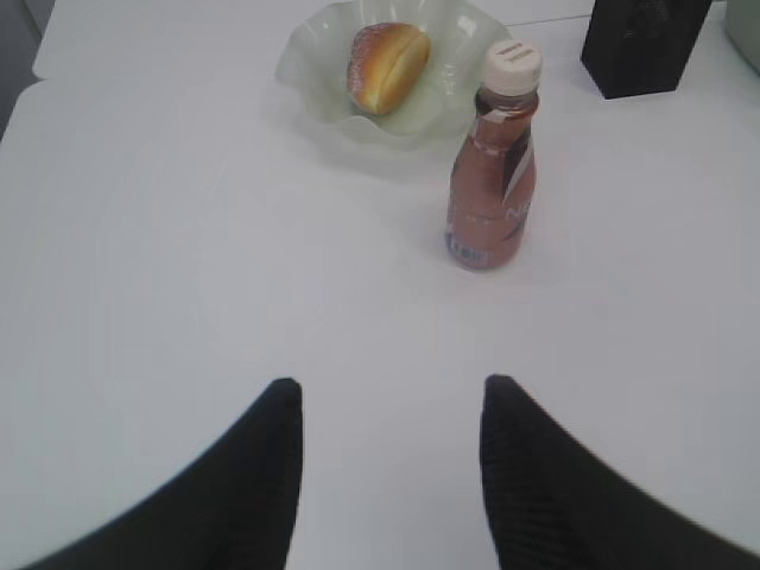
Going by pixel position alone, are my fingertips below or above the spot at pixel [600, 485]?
Above
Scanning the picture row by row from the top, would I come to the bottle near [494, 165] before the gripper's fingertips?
Yes
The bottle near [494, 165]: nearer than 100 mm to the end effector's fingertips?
No
